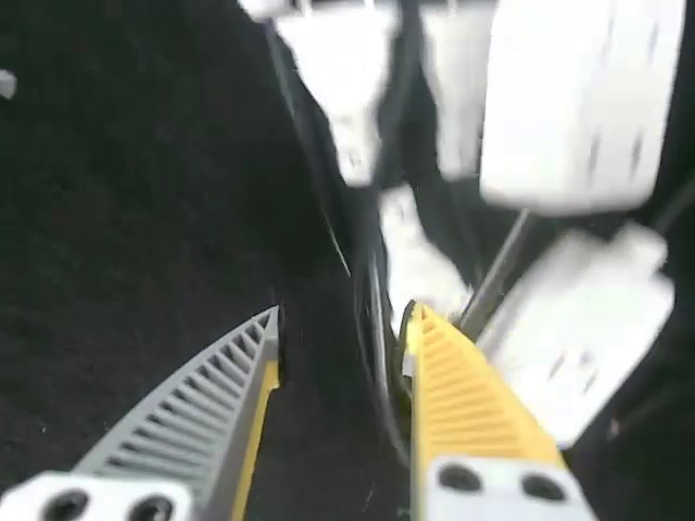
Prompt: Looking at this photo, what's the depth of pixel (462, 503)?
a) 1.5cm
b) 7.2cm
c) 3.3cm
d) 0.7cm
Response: b) 7.2cm

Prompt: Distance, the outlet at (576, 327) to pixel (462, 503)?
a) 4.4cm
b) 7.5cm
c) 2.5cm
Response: b) 7.5cm

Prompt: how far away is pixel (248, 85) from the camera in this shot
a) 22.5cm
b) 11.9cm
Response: b) 11.9cm

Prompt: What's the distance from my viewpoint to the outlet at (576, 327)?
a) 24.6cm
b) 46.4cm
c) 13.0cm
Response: c) 13.0cm

